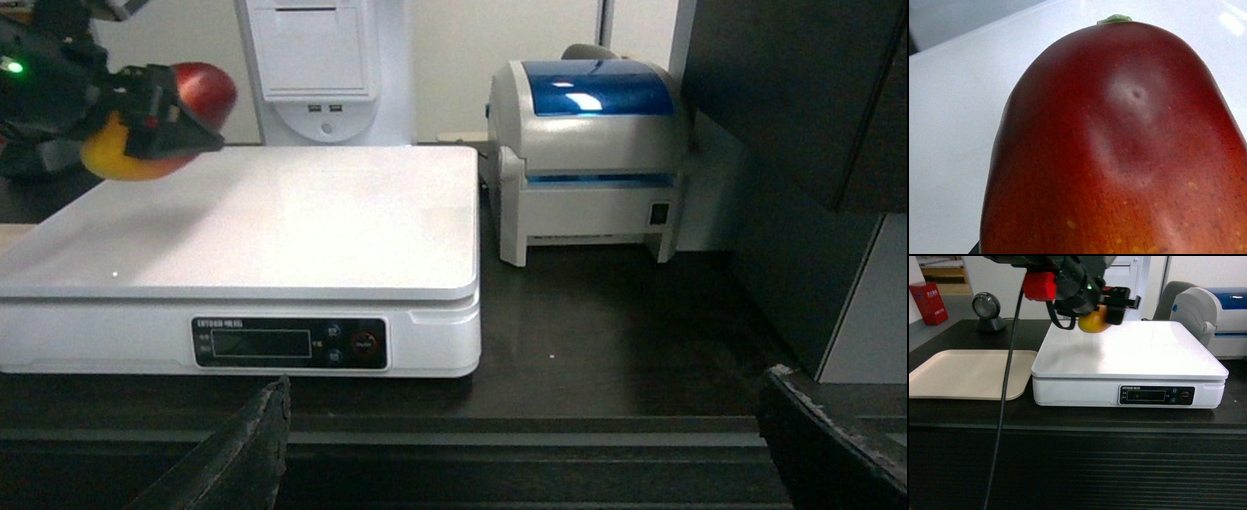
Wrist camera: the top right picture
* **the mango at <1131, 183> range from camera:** 0.06 metres
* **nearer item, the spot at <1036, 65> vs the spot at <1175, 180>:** the spot at <1175, 180>
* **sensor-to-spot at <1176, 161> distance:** 0.06 metres
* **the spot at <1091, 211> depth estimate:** 0.06 metres
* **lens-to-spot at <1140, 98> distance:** 0.07 metres
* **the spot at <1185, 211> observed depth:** 0.06 metres
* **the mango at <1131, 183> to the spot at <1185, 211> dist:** 0.01 metres
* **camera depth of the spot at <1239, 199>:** 0.06 metres
